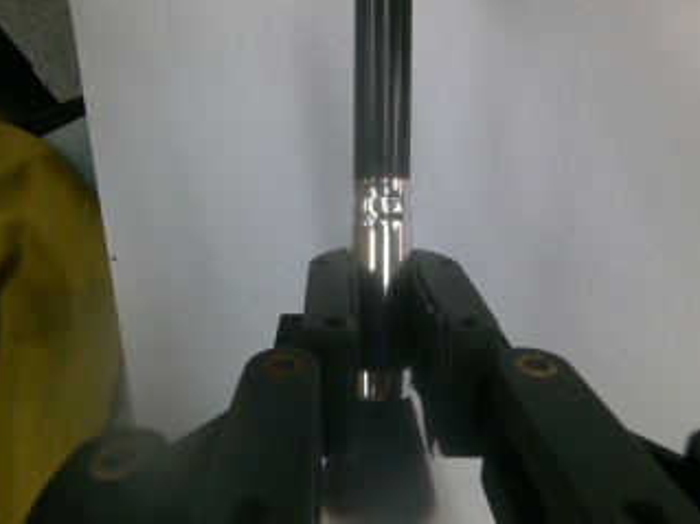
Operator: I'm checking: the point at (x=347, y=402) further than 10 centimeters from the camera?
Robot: No.
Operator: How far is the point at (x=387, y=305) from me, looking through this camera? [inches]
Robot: I'd estimate 3.4 inches.
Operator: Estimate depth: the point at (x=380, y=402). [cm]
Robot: I'd estimate 8.7 centimeters.
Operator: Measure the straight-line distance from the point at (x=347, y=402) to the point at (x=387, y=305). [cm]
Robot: About 2.0 centimeters, straight-line.
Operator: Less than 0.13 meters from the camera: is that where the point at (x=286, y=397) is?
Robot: Yes.
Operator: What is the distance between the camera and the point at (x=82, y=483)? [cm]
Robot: It's roughly 5.2 centimeters from the lens.
